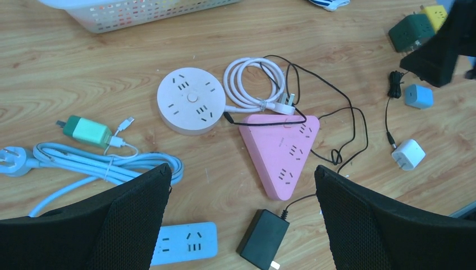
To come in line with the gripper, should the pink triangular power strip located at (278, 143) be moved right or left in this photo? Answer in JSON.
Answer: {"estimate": "left"}
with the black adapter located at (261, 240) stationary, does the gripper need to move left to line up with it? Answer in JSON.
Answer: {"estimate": false}
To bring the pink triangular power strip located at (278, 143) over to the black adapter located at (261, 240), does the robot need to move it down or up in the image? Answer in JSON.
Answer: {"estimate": "down"}
